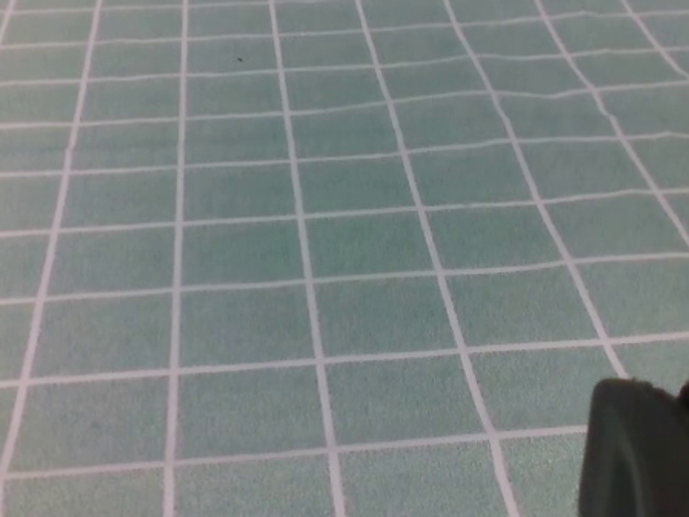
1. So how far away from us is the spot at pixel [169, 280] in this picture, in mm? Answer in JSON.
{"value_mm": 309}
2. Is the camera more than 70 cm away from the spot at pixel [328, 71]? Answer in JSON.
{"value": false}
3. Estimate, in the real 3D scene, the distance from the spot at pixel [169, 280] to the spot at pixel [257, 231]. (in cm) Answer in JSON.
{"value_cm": 3.8}
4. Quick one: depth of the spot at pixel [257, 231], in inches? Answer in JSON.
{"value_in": 13.0}
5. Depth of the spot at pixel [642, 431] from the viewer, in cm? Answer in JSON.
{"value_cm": 9.8}
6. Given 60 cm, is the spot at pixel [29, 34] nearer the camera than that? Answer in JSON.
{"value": true}
